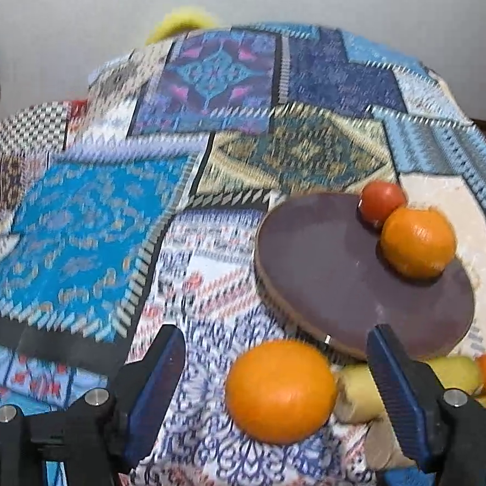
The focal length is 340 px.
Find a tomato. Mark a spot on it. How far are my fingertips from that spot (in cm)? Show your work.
Where the fingertips would meet: pixel (277, 331), depth ≈ 13.1 cm
Tomato: pixel (381, 197), depth ≈ 30.0 cm
Ahead = object depth − fingertip depth = 30.0 − 13.1 = 16.9 cm
Right of the fingertips ≈ 9.6 cm
Down from the fingertips ≈ -7.7 cm
Straight-line distance = √(ahead² + right² + down²) = √(16.9² + 9.6² + (-7.7)²) = 20.9 cm
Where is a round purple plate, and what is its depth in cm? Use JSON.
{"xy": [320, 267], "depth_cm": 27.4}
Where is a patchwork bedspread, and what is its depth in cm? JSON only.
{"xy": [101, 219], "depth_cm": 30.6}
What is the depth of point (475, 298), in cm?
27.4
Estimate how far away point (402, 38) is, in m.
1.303
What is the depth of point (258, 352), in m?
0.185
